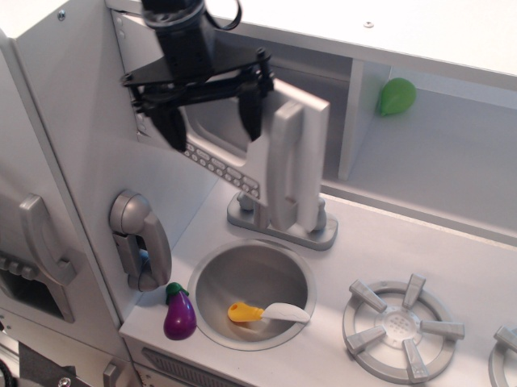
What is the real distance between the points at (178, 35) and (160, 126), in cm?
7.7
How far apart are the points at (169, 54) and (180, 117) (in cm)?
7.6
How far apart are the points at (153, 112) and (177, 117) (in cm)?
3.0
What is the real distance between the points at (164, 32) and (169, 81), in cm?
4.4
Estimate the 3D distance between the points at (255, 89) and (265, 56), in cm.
2.2
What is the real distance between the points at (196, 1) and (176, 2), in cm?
1.7
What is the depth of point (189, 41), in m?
0.305
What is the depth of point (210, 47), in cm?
32.2
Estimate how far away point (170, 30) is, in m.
0.289
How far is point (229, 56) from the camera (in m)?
0.333
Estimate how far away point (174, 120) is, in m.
0.366
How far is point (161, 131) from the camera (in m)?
0.361
